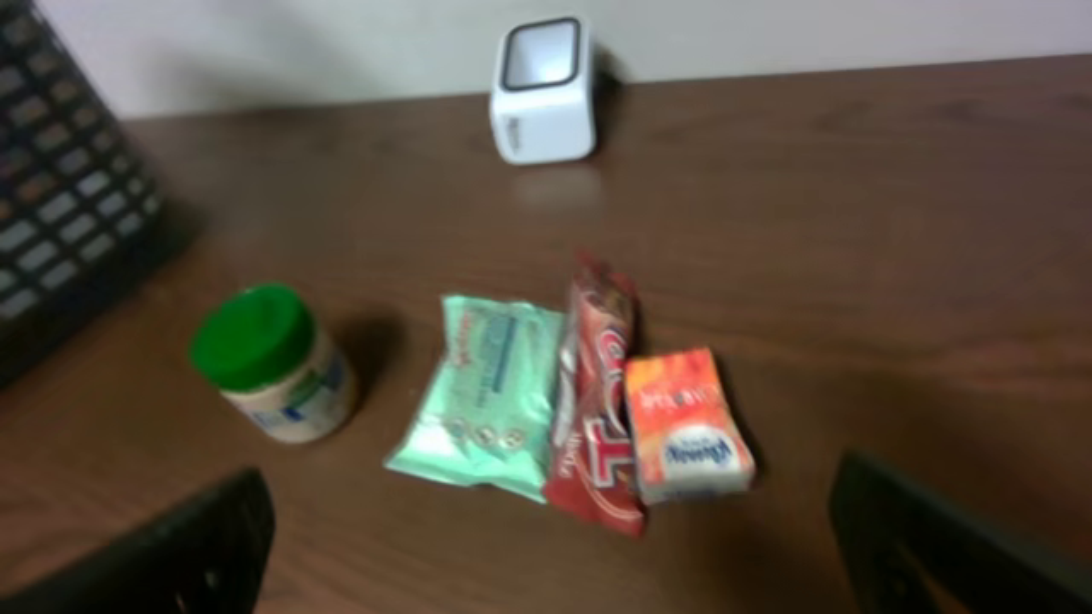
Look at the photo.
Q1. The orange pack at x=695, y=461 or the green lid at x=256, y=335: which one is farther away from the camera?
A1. the green lid

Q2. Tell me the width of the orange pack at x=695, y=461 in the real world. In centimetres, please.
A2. 4.6 centimetres

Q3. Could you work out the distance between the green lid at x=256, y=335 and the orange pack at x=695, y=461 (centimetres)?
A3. 23.8 centimetres

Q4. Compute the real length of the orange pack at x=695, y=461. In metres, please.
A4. 0.070 metres

